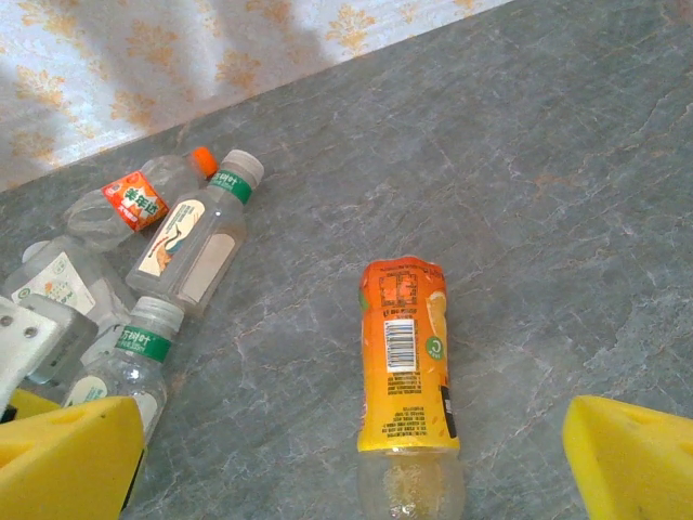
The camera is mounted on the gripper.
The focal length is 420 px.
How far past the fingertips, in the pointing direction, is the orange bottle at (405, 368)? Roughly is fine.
~0.14 metres

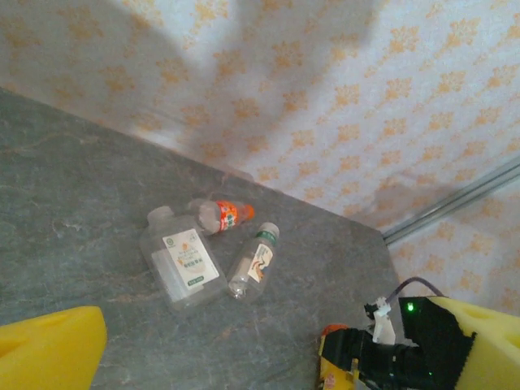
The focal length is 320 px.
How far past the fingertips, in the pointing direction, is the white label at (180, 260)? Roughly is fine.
~0.31 metres

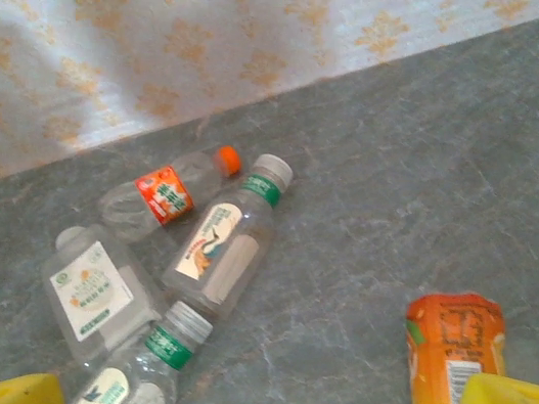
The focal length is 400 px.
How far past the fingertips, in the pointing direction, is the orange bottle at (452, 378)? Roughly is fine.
~0.12 metres

